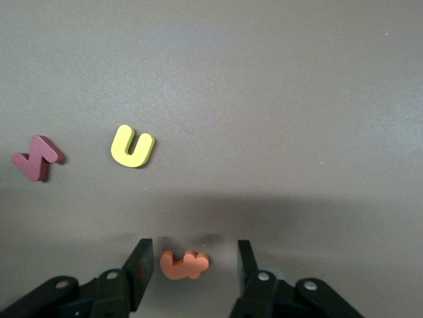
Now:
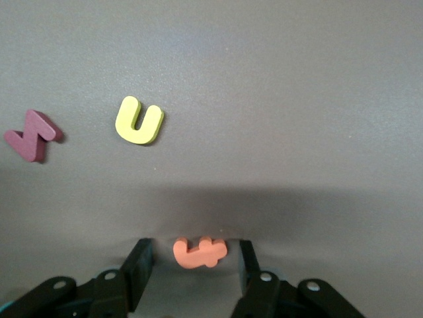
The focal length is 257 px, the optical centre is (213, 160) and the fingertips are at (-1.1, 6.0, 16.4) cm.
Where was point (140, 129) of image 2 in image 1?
[133, 154]
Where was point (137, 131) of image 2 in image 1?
[131, 156]
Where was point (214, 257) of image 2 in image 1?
[197, 269]
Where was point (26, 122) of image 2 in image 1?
[31, 146]
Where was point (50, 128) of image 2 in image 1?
[53, 152]
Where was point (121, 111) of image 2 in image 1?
[117, 138]
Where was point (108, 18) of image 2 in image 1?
[106, 54]
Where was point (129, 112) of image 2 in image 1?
[124, 139]
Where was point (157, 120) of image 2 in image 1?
[148, 147]
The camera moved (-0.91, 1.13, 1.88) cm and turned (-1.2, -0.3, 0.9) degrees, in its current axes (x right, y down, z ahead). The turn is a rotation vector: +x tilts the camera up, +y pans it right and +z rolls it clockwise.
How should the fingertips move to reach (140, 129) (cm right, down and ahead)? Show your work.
Match in image 1: (133, 154)
Lens distortion: small
Corrected for the turn = (133, 154) rotated by (1.2, 0.3, -0.9) degrees = (134, 150)
Disparity in y = 150 - 129 = 21 px
Pixels from centre = 150 - 160 = -10 px
Depth = (focal length * move down - pixels from centre * move ahead) / disparity = (257 * 1.13 - (-10) * 1.88) / 21 = (290.41 - (-18.8)) / 21 = 309.21 / 21 = 14.7 cm
Right of the camera = (x - centre x) * depth / focal length = (140 - 213) * 14.7 / 257 = -4.2 cm
Down from the camera = (y - centre y) * depth / focal length = (129 - 160) * 14.7 / 257 = -1.8 cm
From the fingertips = (right, down, depth) - fingertips = (-4.2, -1.8, 14.7) - (-1.1, 6.0, 16.4) = (-3.1, -7.8, -1.7) cm
Between the fingers? no
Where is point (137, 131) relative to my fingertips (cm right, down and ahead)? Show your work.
Match in image 1: (131, 156)
Lens distortion: small
Corrected for the turn = (131, 156) rotated by (1.2, 0.3, -0.9) degrees = (132, 152)
Disparity in y = 152 - 131 = 21 px
Pixels from centre = 152 - 160 = -8 px
Depth = (focal length * move down - pixels from centre * move ahead) / disparity = (257 * 1.13 - (-8) * 1.88) / 21 = (290.41 - (-15.04)) / 21 = 305.45 / 21 = 14.5 cm
Right of the camera = (x - centre x) * depth / focal length = (137 - 213) * 14.5 / 257 = -4.3 cm
Down from the camera = (y - centre y) * depth / focal length = (131 - 160) * 14.5 / 257 = -1.6 cm
From the fingertips = (right, down, depth) - fingertips = (-4.3, -1.6, 14.5) - (-1.1, 6.0, 16.4) = (-3.2, -7.6, -1.9) cm
Between the fingers? no
